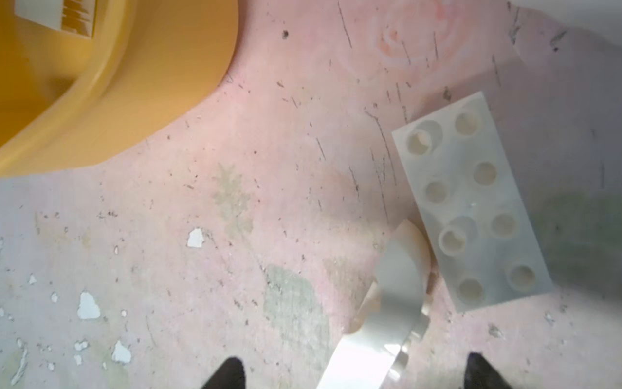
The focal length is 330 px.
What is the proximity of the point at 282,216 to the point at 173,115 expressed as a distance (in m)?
0.067

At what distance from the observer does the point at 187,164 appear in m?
0.177

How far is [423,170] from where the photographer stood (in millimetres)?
108

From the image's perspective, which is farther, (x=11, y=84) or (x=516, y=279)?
(x=11, y=84)

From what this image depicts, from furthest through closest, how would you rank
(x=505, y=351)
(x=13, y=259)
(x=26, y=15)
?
(x=13, y=259), (x=26, y=15), (x=505, y=351)

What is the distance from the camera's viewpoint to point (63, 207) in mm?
223

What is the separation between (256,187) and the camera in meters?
0.160

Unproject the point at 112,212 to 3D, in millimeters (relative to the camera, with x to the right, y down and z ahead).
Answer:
(-113, 9, 205)

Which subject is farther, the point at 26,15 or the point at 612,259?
the point at 26,15

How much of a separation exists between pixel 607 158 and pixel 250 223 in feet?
0.476

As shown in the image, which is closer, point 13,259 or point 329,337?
point 329,337

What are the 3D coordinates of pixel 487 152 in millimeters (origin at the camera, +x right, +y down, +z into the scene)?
(57, -13, 99)

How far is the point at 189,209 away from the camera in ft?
0.590

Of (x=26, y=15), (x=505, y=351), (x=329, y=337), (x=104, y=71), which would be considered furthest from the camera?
(x=26, y=15)

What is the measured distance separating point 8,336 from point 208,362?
0.181m

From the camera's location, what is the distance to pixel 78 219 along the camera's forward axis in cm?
21.9

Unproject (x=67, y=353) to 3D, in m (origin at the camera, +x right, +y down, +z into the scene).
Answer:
(-0.158, 0.097, 0.239)

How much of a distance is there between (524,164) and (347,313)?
0.092m

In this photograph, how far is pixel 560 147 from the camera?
105 millimetres

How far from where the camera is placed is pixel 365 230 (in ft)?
0.457

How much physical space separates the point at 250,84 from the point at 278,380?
135 mm

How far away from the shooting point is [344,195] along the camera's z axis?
0.464ft

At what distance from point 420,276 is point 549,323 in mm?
57
